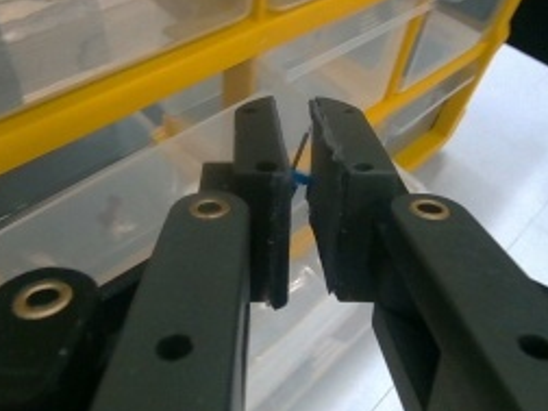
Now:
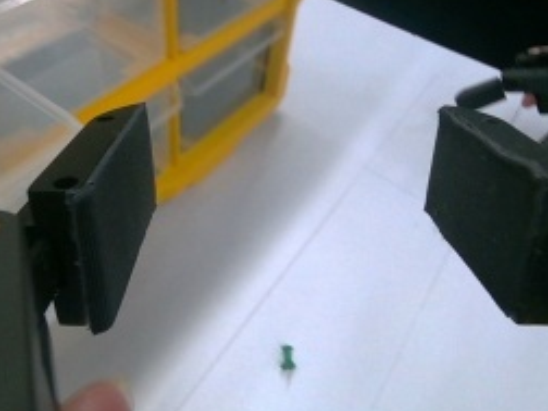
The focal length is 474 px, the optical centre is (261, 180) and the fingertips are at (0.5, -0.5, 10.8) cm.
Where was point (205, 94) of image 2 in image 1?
[402, 133]
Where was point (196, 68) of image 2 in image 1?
[402, 108]
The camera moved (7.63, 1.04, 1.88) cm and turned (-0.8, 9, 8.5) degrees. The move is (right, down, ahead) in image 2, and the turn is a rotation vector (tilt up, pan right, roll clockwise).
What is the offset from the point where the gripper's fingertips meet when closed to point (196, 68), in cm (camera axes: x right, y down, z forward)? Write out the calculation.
In image 1: (402, 108)
Lens distortion: small
Without the rotation = (402, 108) rotated by (0.8, -9, -8.5) degrees = (312, 90)
Shift in x = 312 - 196 = 116 px
Pixels from centre = 312 - 261 = 51 px
Depth = (focal length * move right - pixels from centre * move ahead) / shift = (474 * 7.63 - 51 * 1.88) / 116 = (3616.62 - 95.88) / 116 = 3520.74 / 116 = 30.4 cm
Right of the camera = (x - centre x) * depth / focal length = (196 - 261) * 30.4 / 474 = -4.2 cm
Down from the camera = (y - centre y) * depth / focal length = (68 - 180) * 30.4 / 474 = -7.2 cm
From the fingertips = (right, down, depth) - fingertips = (-4.2, -7.2, 30.4) - (0.5, -0.5, 10.8) = (-4.7, -6.7, 19.6) cm
Is that point where the fingertips would close? no
